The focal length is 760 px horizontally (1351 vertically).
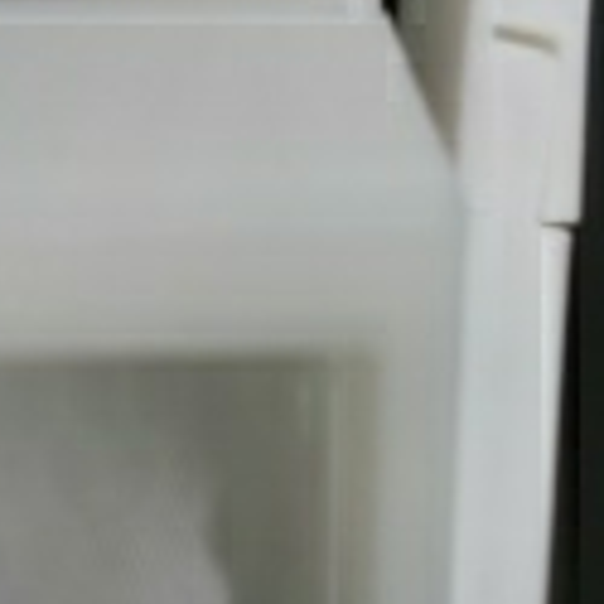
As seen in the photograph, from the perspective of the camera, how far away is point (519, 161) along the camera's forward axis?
4.75 inches

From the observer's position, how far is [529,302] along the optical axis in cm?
12.2

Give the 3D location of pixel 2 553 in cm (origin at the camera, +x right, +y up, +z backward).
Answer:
(-3.4, -1.6, -8.8)

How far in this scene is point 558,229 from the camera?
12.3 cm

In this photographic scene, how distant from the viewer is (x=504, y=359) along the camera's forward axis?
12.1cm

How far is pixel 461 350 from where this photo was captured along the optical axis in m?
0.120

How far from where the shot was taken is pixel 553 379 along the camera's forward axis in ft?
0.406

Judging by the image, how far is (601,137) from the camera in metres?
0.159

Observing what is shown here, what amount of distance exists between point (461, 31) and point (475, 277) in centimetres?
2.2

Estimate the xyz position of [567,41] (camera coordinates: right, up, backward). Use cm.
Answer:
(4.2, 2.3, -12.2)

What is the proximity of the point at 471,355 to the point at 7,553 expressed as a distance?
70 mm

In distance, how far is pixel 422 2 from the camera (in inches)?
5.26

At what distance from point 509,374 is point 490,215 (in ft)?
0.049

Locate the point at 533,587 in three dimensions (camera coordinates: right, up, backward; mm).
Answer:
(38, -27, -124)

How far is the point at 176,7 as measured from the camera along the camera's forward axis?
0.135 m

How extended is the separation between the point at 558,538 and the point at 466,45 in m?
0.073
